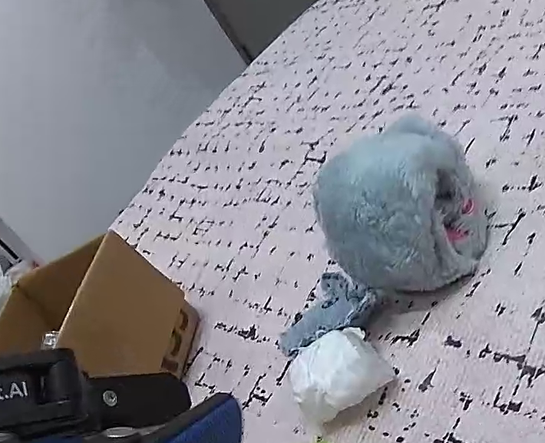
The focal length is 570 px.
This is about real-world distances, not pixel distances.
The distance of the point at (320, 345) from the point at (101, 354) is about 148 mm.
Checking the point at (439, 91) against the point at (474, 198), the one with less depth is the point at (474, 198).
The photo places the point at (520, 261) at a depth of 252 mm.
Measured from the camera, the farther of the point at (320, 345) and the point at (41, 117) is the point at (41, 117).
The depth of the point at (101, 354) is 335 mm.
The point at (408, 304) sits 292 mm from the camera.
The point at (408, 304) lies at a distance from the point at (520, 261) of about 65 mm.
